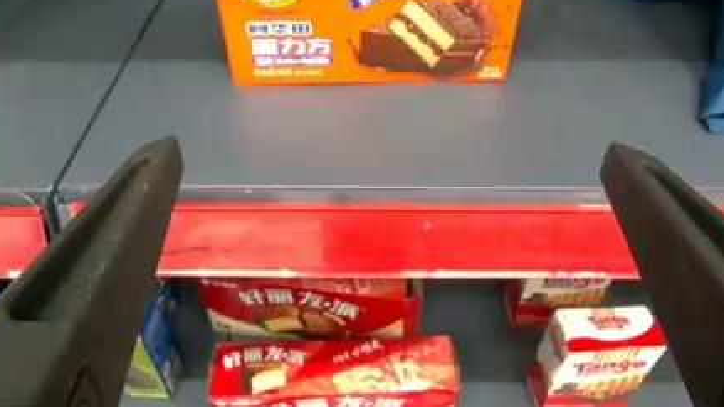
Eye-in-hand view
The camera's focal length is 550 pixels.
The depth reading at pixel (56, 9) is 43 centimeters.
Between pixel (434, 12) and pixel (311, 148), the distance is 11 centimeters.
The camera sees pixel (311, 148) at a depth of 31 centimeters.
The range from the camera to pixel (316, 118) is 33 centimeters.
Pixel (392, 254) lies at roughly 30 centimeters from the camera.
